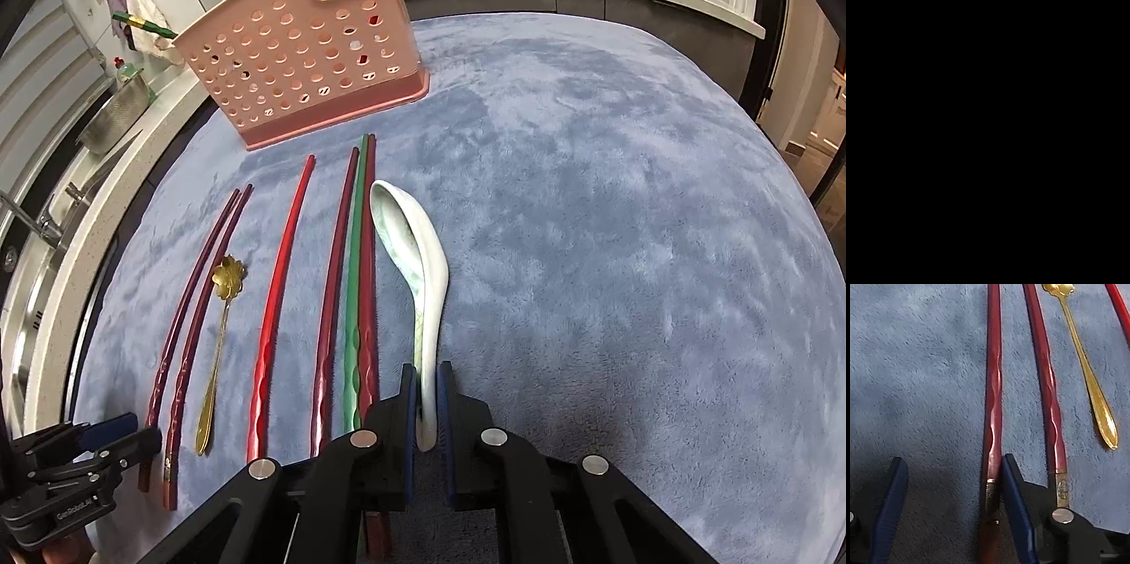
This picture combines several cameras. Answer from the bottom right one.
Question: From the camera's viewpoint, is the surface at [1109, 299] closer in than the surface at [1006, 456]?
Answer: no

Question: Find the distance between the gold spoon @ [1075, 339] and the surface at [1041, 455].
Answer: 69 mm

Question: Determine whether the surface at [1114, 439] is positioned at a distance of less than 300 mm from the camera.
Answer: yes

